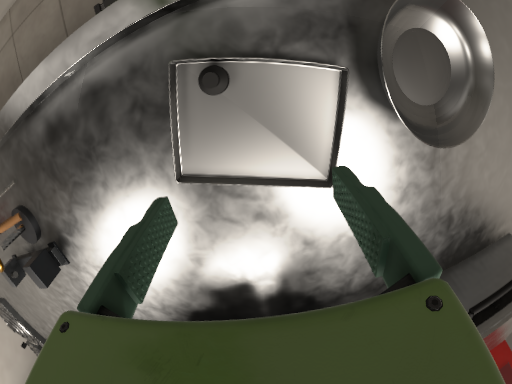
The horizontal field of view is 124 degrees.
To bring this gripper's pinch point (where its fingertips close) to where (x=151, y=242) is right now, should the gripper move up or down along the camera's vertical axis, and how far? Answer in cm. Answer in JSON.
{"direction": "down", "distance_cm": 2.4}

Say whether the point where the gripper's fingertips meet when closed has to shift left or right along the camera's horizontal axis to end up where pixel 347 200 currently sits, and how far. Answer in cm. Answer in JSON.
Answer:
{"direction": "right", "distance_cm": 5.1}

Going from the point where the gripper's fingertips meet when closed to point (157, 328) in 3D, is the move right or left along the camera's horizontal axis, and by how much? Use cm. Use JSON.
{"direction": "left", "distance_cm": 1.9}

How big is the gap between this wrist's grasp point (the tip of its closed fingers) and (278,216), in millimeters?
394

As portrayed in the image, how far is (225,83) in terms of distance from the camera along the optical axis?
15.06 inches

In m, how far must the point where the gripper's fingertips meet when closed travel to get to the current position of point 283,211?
0.388

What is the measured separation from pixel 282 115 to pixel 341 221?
28.8 cm

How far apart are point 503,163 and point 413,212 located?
41.3 centimetres

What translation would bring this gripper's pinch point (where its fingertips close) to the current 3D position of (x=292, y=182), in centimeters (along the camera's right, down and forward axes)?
(7.8, -2.3, 33.0)

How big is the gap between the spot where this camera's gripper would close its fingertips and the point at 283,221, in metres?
0.404

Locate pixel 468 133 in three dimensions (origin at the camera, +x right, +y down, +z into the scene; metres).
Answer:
(0.454, -0.125, 0.348)

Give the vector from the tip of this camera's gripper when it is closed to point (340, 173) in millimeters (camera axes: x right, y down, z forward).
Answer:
(51, -14, -20)

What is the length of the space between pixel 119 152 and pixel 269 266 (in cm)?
46.7

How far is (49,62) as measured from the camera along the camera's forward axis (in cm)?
31.9

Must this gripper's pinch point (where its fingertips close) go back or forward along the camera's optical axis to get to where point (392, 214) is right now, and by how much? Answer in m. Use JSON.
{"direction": "back", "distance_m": 0.063}

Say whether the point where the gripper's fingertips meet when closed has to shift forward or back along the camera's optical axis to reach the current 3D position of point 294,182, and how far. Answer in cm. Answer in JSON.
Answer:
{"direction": "forward", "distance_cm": 33.0}

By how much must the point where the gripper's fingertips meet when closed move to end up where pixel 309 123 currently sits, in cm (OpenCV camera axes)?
(10.7, -13.5, 28.7)

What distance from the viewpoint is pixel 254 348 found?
0.038 metres

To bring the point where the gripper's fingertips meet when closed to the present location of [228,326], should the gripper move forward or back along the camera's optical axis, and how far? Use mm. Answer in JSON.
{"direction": "back", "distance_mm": 102}

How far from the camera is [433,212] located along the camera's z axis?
0.531 m
